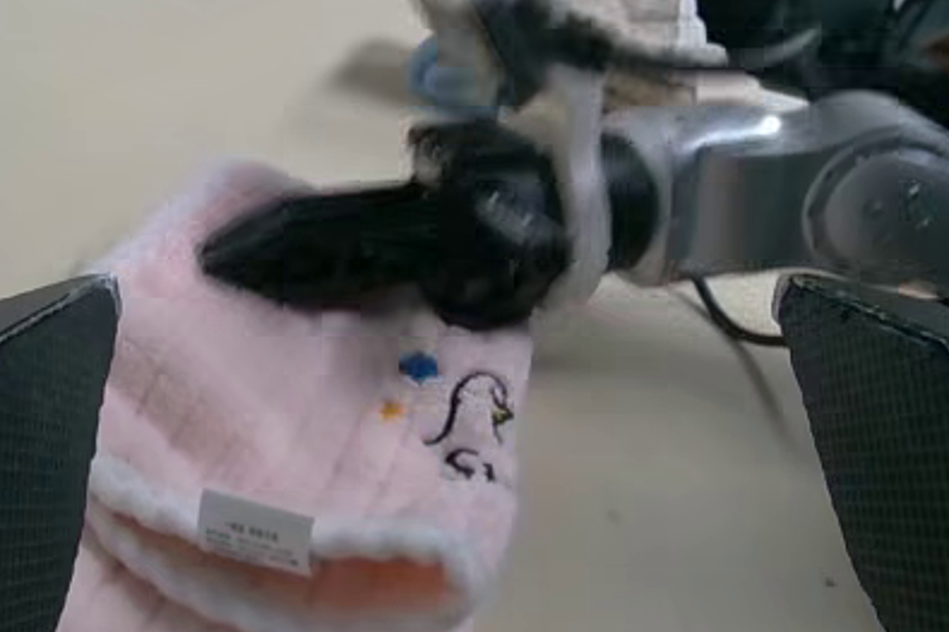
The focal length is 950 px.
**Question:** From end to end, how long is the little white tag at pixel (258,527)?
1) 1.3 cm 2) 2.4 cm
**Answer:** 2) 2.4 cm

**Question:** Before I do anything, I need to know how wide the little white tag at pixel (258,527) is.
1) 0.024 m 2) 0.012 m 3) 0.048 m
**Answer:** 2) 0.012 m

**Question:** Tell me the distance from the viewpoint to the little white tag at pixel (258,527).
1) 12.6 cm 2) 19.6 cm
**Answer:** 2) 19.6 cm

